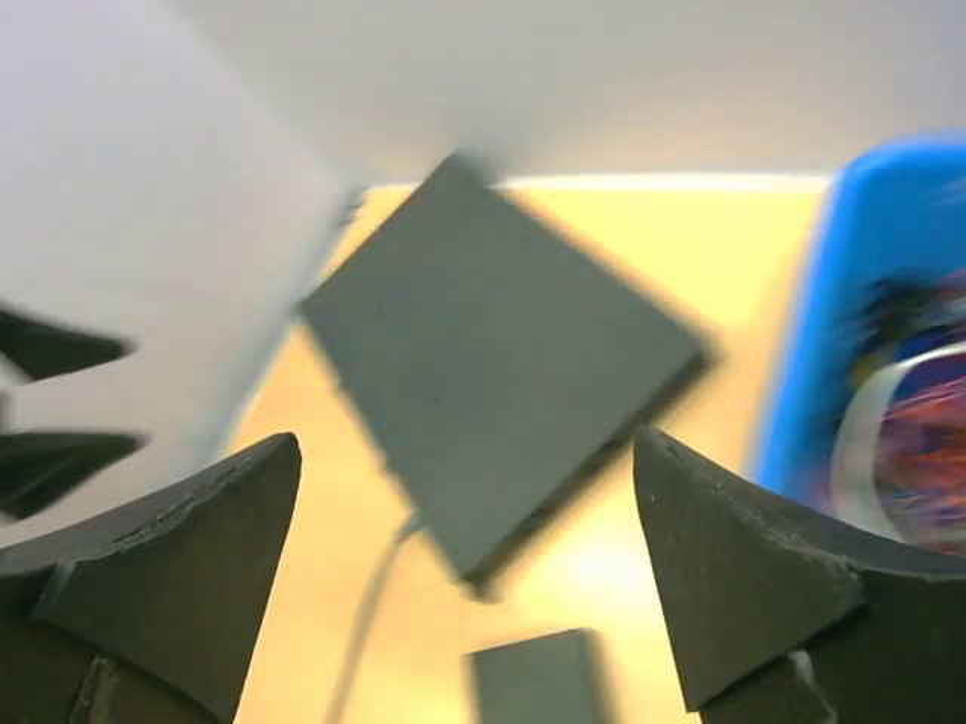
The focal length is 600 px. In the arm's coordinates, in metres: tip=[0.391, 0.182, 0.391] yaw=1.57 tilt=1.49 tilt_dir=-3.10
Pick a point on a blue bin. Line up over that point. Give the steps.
Blue bin: pixel (894, 222)
Spot straight below the gripper: (717, 652)
Offset right in the picture ≈ 0.189 m
Offset up in the picture ≈ 0.240 m
Picture right, in the arm's axes = (cos(yaw), sin(yaw)) = (cos(1.57), sin(1.57)) = (0.001, 1.000)
Picture up, in the arm's axes = (-sin(yaw), cos(yaw)) = (-1.000, 0.001)
Move = offset right · picture right + offset up · picture up = 0.189 · (0.001, 1.000) + 0.240 · (-1.000, 0.001) = (-0.240, 0.189) m
Goal = tip + move = (0.391, 0.182) + (-0.240, 0.189) = (0.151, 0.371) m
Distance to move = √((-0.240)² + 0.189²) = 0.305 m
Already lined up (within 0.02 m)? 0.305 ≥ 0.02, so no
